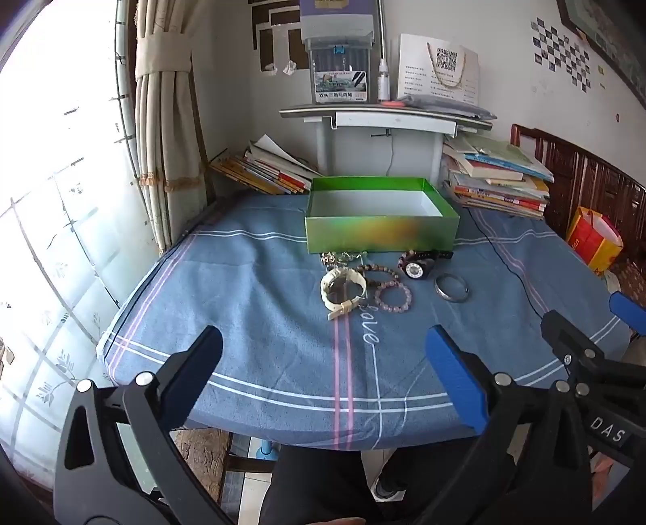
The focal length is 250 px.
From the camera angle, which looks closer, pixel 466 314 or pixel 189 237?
pixel 466 314

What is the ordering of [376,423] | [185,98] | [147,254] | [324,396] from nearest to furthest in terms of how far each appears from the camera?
[376,423], [324,396], [185,98], [147,254]

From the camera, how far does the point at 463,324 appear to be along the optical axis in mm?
295

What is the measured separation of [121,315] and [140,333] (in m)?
0.070

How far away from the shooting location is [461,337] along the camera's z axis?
0.280 metres

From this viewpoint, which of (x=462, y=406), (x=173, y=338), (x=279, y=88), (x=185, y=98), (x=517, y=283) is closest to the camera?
(x=462, y=406)

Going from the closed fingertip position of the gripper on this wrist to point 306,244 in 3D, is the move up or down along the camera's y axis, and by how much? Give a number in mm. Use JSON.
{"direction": "up", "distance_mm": 57}

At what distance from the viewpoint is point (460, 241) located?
45.3 cm

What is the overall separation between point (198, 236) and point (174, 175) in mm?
152

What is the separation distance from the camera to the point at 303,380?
253 mm

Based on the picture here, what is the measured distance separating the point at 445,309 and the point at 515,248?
27.8 centimetres

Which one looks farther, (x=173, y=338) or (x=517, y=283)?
(x=517, y=283)

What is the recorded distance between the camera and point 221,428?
8.60 inches

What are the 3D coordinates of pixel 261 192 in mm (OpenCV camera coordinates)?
(-171, -179, 662)

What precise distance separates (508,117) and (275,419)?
39.91 inches

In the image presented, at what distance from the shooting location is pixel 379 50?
511 mm

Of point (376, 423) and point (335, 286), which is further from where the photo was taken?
point (335, 286)

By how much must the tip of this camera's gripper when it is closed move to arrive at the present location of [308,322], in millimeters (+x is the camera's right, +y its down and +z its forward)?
(-19, 53, 191)

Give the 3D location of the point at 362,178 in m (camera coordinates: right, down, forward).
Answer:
(0.094, -0.182, 0.557)

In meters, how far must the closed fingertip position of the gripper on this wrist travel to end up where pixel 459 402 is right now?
0.082

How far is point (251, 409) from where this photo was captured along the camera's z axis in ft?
0.733

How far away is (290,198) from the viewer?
2.098 ft

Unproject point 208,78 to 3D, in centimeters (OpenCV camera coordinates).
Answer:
(-32.2, -50.1, 51.3)

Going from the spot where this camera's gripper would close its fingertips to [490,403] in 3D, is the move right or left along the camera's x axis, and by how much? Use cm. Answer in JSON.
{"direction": "right", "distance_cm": 5.5}

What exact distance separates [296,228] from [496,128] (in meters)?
0.751

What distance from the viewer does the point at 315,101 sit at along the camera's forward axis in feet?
1.683

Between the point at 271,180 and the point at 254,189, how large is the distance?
9.7 cm
